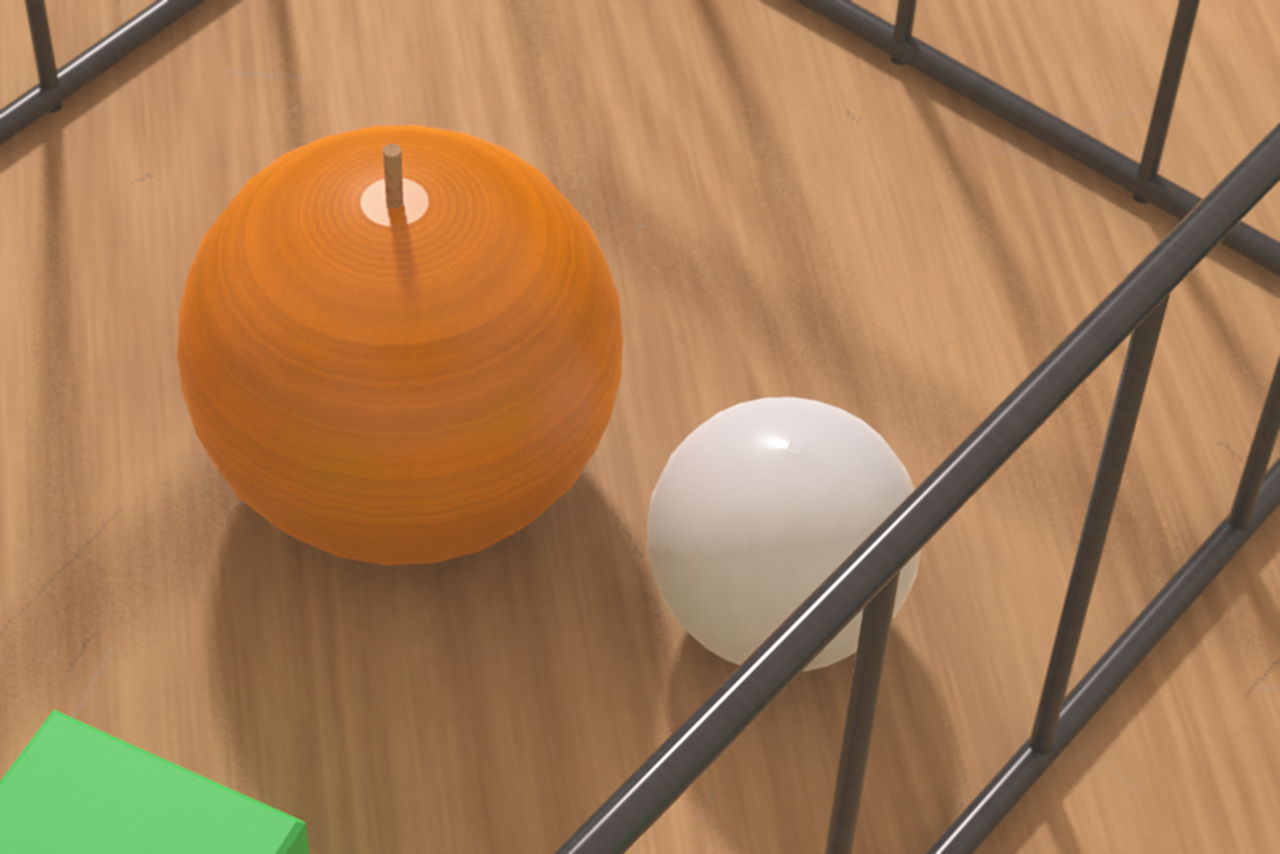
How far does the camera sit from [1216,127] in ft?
1.634

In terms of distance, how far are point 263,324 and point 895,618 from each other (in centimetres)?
10.6

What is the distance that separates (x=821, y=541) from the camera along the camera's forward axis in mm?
393

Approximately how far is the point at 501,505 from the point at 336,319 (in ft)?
0.121

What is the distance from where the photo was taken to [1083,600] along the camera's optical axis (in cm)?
37.8

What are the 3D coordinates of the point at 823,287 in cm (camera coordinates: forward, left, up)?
(47.1, -3.0, 2.3)

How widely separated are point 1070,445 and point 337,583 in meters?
0.118

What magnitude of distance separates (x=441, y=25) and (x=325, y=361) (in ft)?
0.442

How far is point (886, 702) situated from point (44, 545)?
0.424 feet

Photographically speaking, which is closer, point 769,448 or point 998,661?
point 769,448

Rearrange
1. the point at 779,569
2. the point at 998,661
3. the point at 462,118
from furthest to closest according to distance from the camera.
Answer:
the point at 462,118
the point at 998,661
the point at 779,569

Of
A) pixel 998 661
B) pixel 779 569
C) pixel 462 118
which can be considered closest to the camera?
pixel 779 569

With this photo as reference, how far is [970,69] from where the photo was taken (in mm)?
497

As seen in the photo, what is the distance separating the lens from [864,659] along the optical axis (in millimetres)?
317

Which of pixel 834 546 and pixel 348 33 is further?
pixel 348 33

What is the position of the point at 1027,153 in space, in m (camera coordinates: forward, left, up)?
(0.492, -0.067, 0.047)

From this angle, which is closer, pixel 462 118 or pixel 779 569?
pixel 779 569

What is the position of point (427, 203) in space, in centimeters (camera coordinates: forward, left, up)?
(39.7, 3.0, 3.1)

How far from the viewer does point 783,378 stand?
458 millimetres

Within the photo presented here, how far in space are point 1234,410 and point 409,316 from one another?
0.144 m

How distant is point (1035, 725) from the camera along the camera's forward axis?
403 mm

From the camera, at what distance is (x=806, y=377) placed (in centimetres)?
45.8

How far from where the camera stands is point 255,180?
0.412 m
